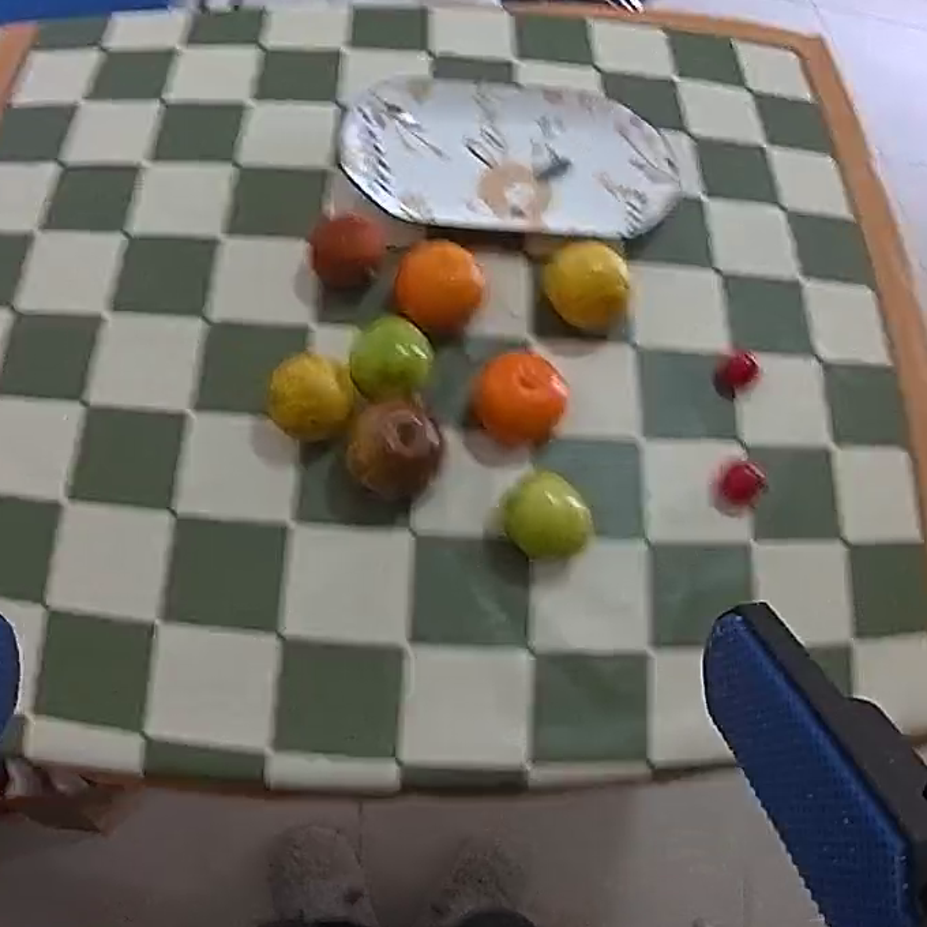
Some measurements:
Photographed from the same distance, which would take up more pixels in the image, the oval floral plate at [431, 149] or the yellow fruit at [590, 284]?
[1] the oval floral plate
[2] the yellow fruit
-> 1
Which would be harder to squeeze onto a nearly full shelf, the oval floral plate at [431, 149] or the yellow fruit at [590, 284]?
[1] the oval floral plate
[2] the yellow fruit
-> 1
